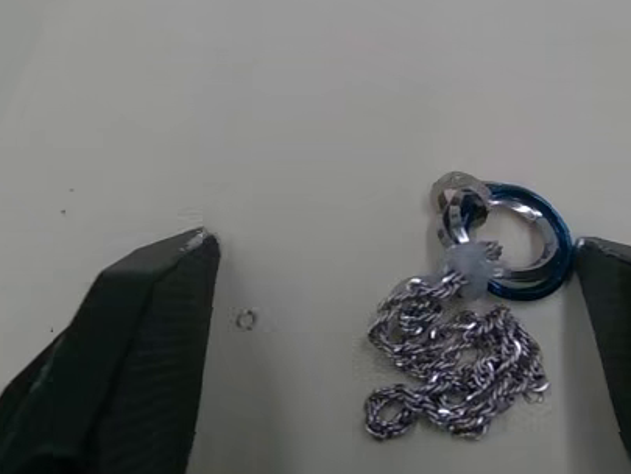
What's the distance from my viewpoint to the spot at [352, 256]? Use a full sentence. In camera coordinates, the spot at [352, 256] has a depth of 10.4 cm.
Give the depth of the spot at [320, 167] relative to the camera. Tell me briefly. The spot at [320, 167] sits 11.4 cm from the camera.
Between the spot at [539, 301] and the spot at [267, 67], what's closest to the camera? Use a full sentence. Out of the spot at [539, 301] and the spot at [267, 67], closest to the camera is the spot at [539, 301].
